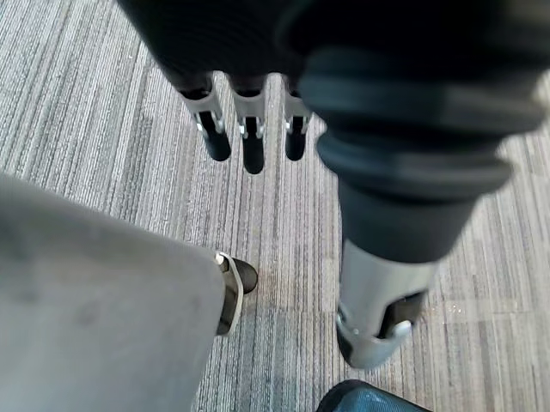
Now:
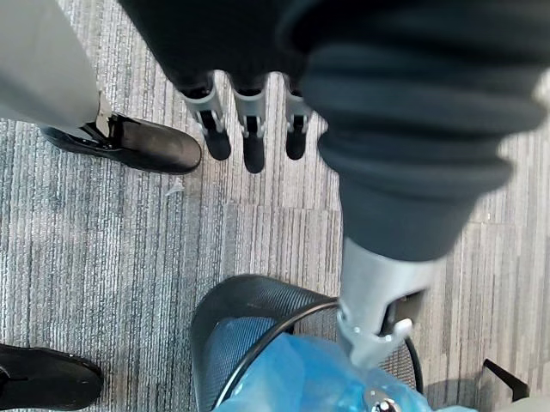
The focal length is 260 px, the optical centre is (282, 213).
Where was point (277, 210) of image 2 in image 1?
[319, 315]
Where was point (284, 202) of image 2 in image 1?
[325, 306]
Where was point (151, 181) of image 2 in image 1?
hidden
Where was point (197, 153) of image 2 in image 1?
[254, 271]
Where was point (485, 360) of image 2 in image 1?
out of view
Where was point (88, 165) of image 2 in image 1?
hidden
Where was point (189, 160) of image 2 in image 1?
[248, 279]
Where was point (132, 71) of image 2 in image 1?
[208, 212]
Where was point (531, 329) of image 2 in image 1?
out of view
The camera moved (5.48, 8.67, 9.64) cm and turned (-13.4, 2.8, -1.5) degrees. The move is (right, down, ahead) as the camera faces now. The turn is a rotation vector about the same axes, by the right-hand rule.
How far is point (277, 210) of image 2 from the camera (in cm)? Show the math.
Match in image 1: (319, 315)
Lens distortion: small
Corrected for the turn = (319, 315) rotated by (13.4, -2.8, 1.5) degrees = (303, 250)
Parallax in y = 250 − 210 = 40 px
Pixels from centre = 250 − 213 = 37 px
Depth = (focal length × move down − pixels from centre × move ahead) ÷ parallax = (260 × 8.67 − 37 × 9.64) ÷ 40 = (2254.2 − 356.68) ÷ 40 = 1897.52 ÷ 40 = 47.4 cm
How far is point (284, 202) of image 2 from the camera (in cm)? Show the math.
Match in image 1: (325, 306)
Lens distortion: small
Corrected for the turn = (325, 306) rotated by (13.4, -2.8, 1.5) degrees = (309, 242)
Parallax in y = 242 − 202 = 40 px
Pixels from centre = 242 − 213 = 29 px
Depth = (focal length × move down − pixels from centre × move ahead) ÷ parallax = (260 × 8.67 − 29 × 9.64) ÷ 40 = (2254.2 − 279.56) ÷ 40 = 1974.64 ÷ 40 = 49.4 cm
